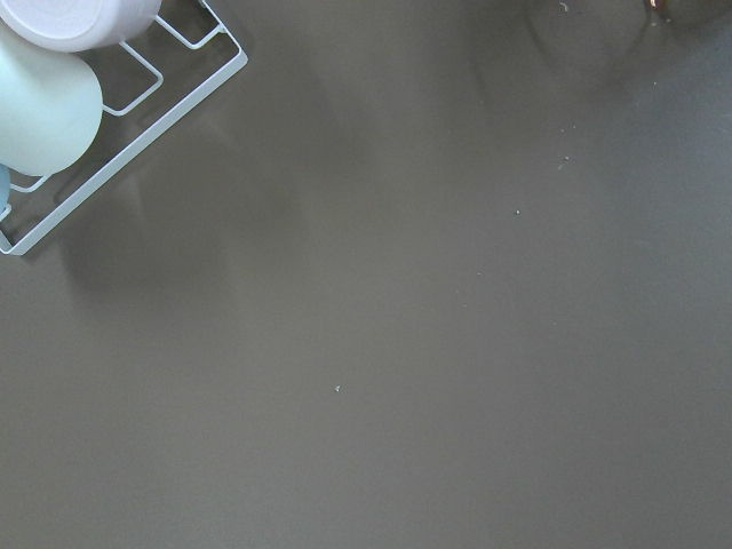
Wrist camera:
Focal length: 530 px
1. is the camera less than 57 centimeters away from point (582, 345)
Yep
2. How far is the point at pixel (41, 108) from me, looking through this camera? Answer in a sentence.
The depth is 27.5 centimeters.
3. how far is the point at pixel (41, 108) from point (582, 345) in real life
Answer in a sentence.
They're about 34.8 centimeters apart.
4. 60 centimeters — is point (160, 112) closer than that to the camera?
Yep
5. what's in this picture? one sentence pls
A mostly bare dark grey surface with a white wire rack holding pale, rounded cup-like items in the upper left corner.
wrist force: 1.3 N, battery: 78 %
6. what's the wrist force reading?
1.3 N
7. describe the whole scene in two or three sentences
The camera looks down at a dark grey surface that is mostly empty apart from a few small light specks. In the upper left, a white wire rack holds pale rounded dishes that look like cups, cut off by the frame edge. At the upper right edge there's a small shiny orange-brown bit of something, with faint curved shadows around it.
